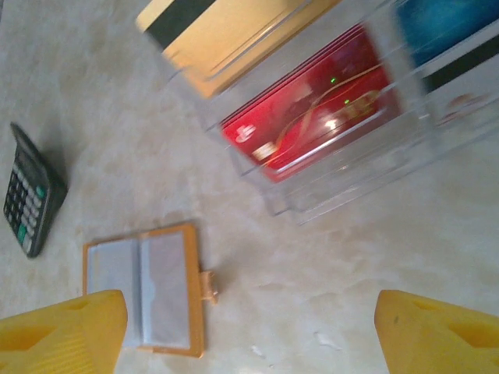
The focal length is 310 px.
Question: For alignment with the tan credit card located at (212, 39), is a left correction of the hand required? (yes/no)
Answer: yes

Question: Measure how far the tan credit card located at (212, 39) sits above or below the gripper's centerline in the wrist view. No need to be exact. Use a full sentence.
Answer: To bring the jaws onto the tan credit card located at (212, 39) vertically in the wrist view, the gripper should travel 7 cm up.

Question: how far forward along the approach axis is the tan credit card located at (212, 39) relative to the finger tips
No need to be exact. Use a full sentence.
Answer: Measured along the approach axis, the fingertips are short of the tan credit card located at (212, 39) by 11 cm.

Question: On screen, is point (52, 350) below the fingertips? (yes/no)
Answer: Yes.

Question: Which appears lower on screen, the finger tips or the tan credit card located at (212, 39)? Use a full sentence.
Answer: The finger tips are lower in the frame.

